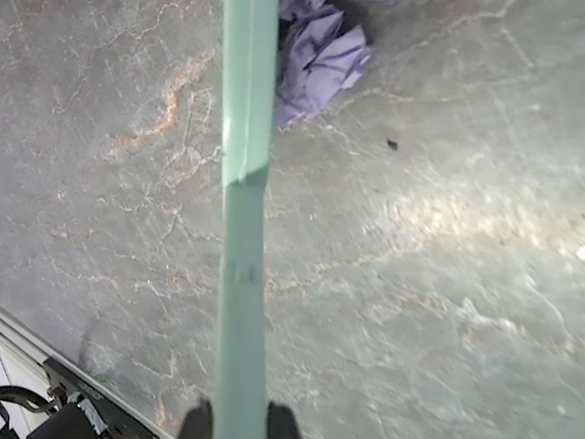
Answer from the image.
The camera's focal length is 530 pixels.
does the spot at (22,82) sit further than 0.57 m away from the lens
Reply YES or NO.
NO
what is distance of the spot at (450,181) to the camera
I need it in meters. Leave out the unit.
0.190
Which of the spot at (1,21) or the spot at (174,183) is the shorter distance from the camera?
spot at (174,183)
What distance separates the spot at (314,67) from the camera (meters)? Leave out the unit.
0.183
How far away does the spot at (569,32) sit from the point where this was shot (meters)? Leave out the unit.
0.147
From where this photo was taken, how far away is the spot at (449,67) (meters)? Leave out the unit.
0.170
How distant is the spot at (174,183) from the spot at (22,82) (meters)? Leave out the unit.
0.171
